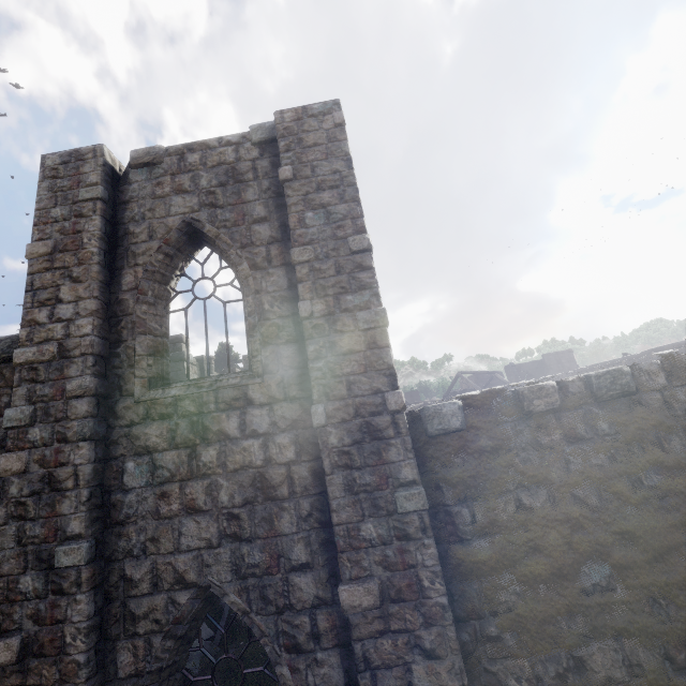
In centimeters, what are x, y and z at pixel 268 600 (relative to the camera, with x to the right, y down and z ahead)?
(-102, 354, 471)

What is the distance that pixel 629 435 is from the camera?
16.4 ft

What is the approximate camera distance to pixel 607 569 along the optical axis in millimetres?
4617

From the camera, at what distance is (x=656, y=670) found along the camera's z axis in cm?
430

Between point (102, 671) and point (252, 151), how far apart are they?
28.1 feet

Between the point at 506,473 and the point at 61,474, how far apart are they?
646 cm

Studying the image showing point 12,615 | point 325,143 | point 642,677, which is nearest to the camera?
point 642,677

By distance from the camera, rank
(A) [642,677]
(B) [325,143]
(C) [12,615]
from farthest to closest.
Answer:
1. (B) [325,143]
2. (C) [12,615]
3. (A) [642,677]

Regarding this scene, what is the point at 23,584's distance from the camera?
4.65 meters

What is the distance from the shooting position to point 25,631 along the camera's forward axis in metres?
4.51

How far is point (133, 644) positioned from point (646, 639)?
266 inches

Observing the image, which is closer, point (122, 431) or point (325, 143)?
point (122, 431)

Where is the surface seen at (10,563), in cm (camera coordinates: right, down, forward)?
(-459, 304, 473)

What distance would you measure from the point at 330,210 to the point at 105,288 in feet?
13.7

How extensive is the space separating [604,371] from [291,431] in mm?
4863

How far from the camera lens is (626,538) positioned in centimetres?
468

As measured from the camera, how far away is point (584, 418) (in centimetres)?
511

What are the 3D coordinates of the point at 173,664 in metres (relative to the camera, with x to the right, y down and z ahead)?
(-2.35, 4.45, 4.75)

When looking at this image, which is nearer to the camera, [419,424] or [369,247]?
[419,424]

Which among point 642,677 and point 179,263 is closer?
point 642,677

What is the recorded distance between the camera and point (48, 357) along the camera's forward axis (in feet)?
18.0

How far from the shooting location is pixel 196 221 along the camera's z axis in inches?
253

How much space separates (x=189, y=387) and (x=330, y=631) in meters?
4.07
